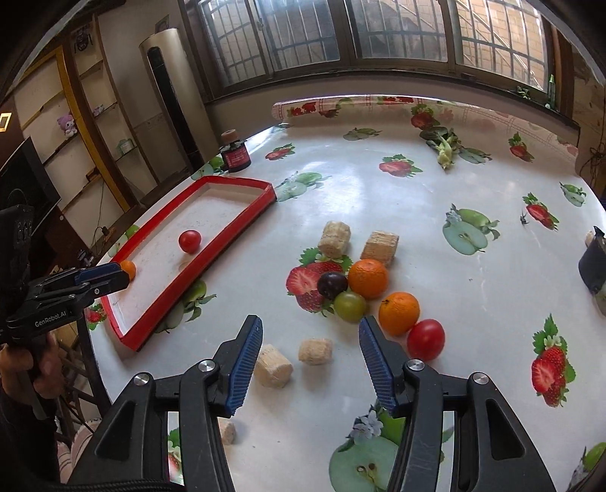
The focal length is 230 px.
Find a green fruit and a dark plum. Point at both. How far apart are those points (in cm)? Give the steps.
Green fruit: at (349, 305), depth ≈ 18.8 cm
Dark plum: at (332, 285), depth ≈ 20.5 cm
Gap in the image plane ≈ 2.0 cm
Depth gap = 20.5 - 18.8 = 1.7 cm
Straight-line distance = sqrt(gap in the image plane^2 + depth gap^2) = sqrt(2.0^2 + 1.7^2) = 2.6 cm
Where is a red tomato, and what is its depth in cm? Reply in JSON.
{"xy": [189, 240], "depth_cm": 29.3}
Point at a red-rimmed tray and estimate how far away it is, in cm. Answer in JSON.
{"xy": [239, 182], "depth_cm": 37.6}
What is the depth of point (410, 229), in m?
0.26
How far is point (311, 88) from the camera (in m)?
1.22
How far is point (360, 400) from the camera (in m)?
0.15
